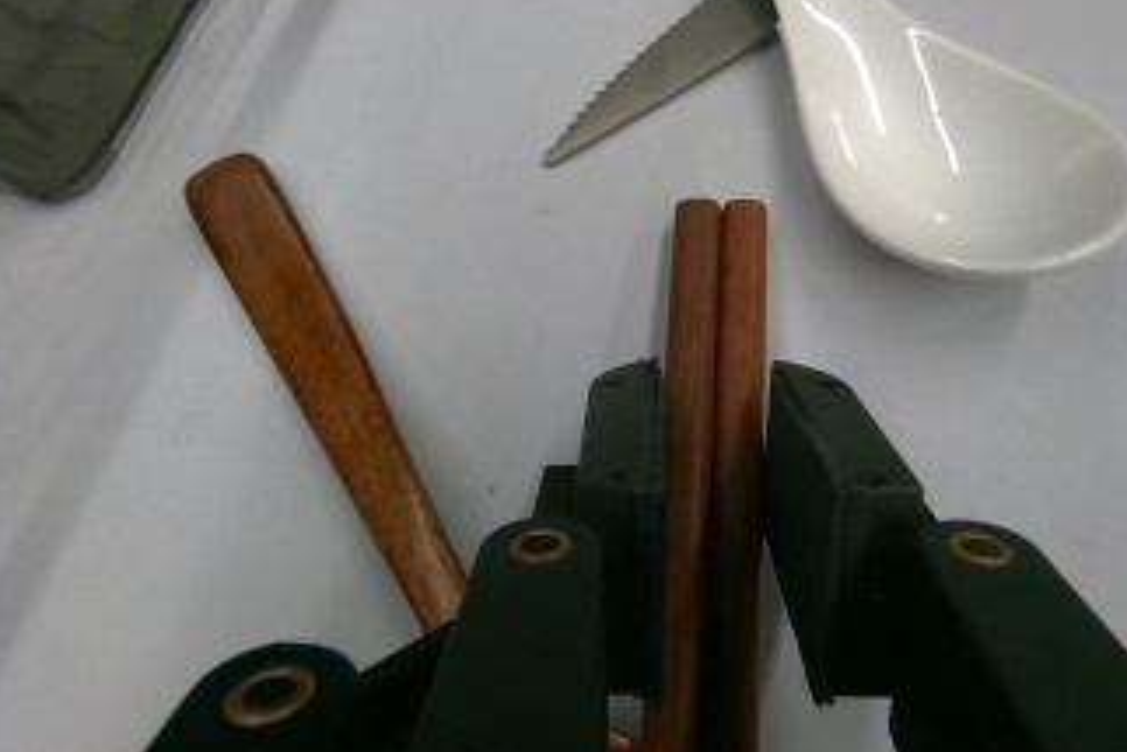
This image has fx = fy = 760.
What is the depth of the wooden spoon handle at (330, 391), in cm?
11.8
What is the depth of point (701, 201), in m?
0.122
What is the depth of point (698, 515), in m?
0.092
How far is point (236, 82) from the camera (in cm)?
15.6
